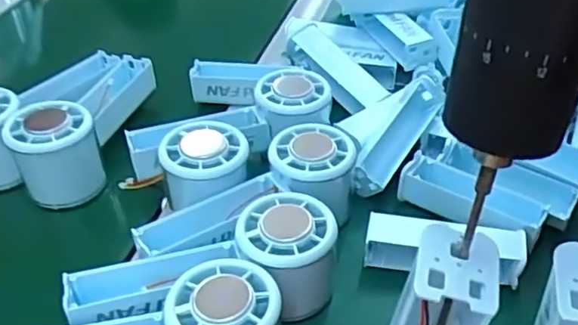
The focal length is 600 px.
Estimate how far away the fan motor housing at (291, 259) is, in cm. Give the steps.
Opposite edges: (286, 192), (287, 323)
Real size ≈ 7.7 cm
Size in the image = √((287 - 286)² + (323 - 192)²) = 131 px
Depth = focal length × real size / size in the image = 600 × 7.7 / 131 = 35.3 cm
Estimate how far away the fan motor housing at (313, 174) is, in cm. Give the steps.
Opposite edges: (339, 128), (339, 226)
Real size ≈ 6.6 cm
Size in the image = 226 - 128 = 98 px
Depth = focal length × real size / size in the image = 600 × 6.6 / 98 = 40.4 cm
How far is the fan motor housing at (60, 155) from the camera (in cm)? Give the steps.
Opposite edges: (42, 101), (67, 208)
Real size ≈ 7.8 cm
Size in the image = √((67 - 42)² + (208 - 101)²) = 110 px
Depth = focal length × real size / size in the image = 600 × 7.8 / 110 = 42.5 cm
